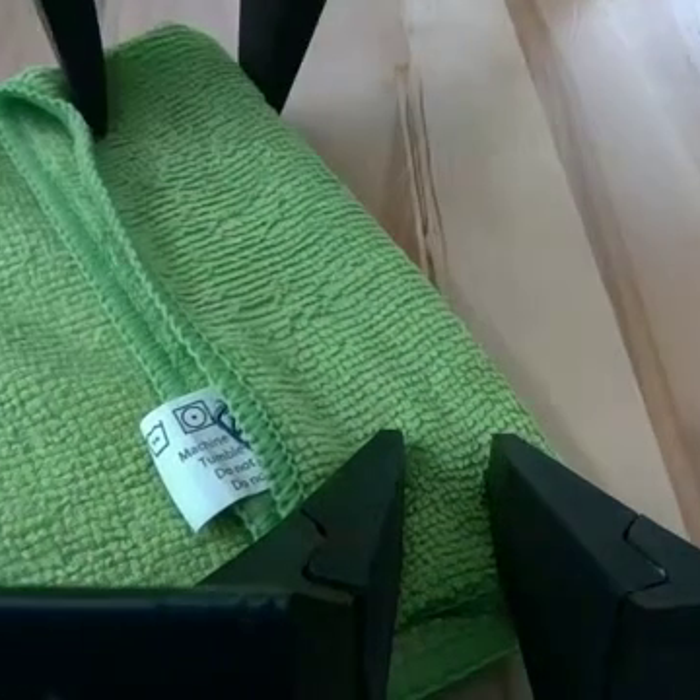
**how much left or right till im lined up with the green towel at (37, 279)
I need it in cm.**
8.2cm left

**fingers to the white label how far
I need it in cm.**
4.2cm

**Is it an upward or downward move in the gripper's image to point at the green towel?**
Up

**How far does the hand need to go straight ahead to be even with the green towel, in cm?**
2.4cm

